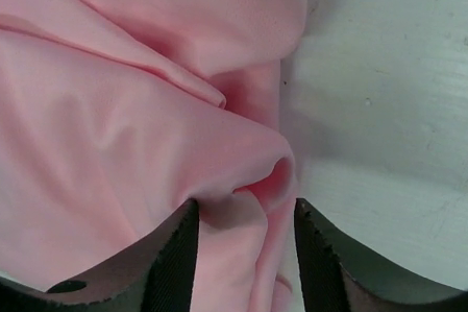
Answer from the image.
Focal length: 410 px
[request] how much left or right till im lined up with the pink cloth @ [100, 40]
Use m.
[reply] left 0.056 meters
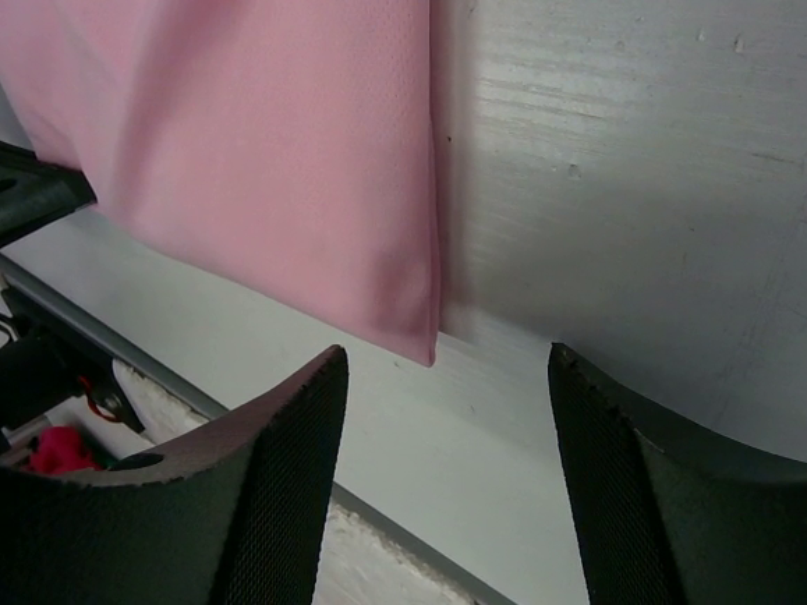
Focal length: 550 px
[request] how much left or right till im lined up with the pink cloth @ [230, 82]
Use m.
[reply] left 0.067 meters
